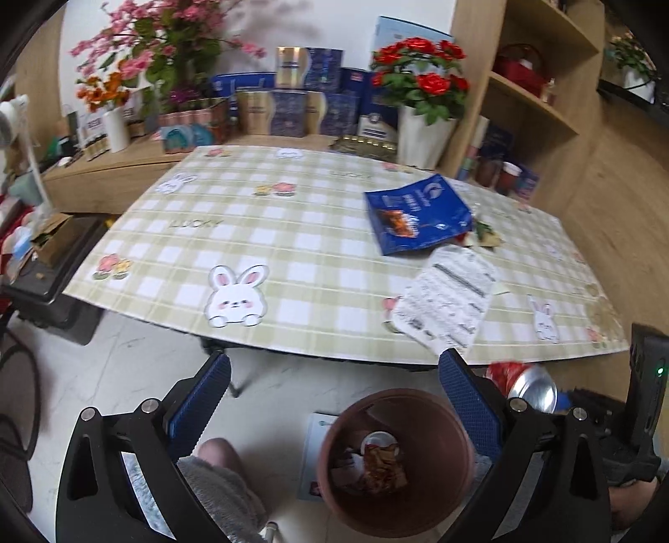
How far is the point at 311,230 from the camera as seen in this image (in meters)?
0.389

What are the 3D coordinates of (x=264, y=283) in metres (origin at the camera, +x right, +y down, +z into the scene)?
(-0.083, 0.008, 0.308)

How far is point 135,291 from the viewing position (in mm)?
267

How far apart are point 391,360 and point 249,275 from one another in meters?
0.199

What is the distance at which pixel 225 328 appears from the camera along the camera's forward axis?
259mm

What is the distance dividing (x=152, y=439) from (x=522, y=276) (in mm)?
538

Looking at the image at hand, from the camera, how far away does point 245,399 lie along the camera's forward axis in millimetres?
646

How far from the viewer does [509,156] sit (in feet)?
2.678

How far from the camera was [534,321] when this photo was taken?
320 mm

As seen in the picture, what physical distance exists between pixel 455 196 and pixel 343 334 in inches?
10.56

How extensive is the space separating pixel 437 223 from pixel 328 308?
8.28 inches

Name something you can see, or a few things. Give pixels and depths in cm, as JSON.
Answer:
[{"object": "brown bin", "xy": [397, 459], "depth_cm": 42.9}, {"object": "blue packet", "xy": [418, 215], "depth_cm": 38.3}, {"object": "white printed sheet", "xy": [448, 298], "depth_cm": 30.8}]

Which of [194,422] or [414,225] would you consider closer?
[194,422]

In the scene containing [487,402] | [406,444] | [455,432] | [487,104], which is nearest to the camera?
[487,402]

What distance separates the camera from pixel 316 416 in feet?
1.921

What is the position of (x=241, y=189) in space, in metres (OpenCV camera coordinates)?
(-0.175, -0.168, 0.450)

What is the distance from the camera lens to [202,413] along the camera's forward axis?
0.075 m
